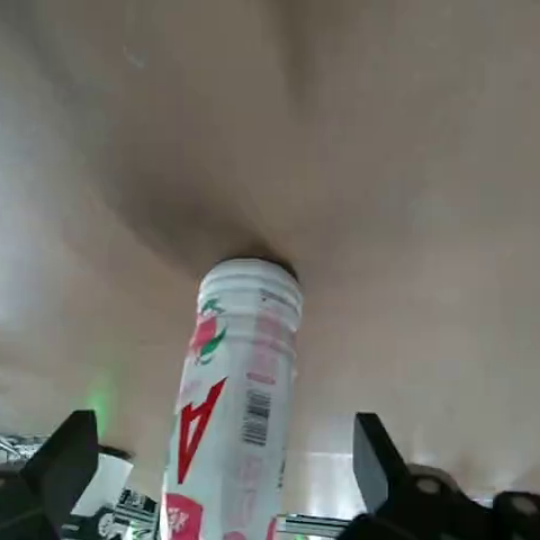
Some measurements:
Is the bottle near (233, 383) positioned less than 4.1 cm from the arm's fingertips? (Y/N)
N

